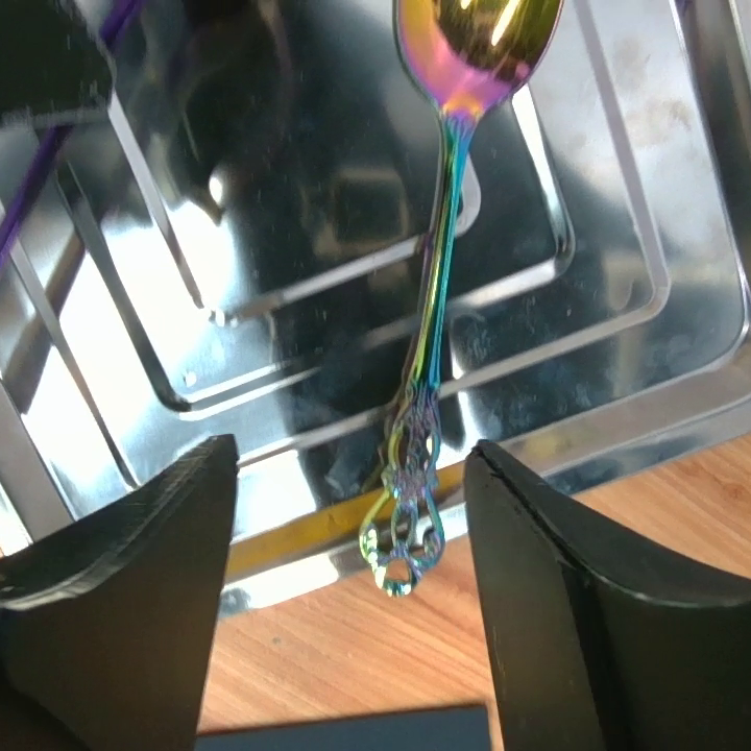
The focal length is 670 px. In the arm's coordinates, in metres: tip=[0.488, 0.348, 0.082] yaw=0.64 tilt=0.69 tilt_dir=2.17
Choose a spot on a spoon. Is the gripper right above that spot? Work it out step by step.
Spoon: at (440, 298)
Going straight down, the gripper lands at: (344, 393)
Gap right in the picture ~ 0.029 m
Gap up in the picture ~ 0.029 m
Picture right, in the arm's axes = (cos(yaw), sin(yaw)) = (cos(0.64), sin(0.64)) = (0.802, 0.597)
Picture up, in the arm's axes = (-sin(yaw), cos(yaw)) = (-0.597, 0.802)
Move = gap right * picture right + gap up * picture up = 0.029 * (0.802, 0.597) + 0.029 * (-0.597, 0.802) = (0.006, 0.041) m
New position = tip + move = (0.488, 0.348) + (0.006, 0.041) = (0.494, 0.389) m
Distance to move = sqrt(0.006**2 + 0.041**2) = 0.041 m
Lined up (within 0.02 m)? 0.041 >= 0.02, so no
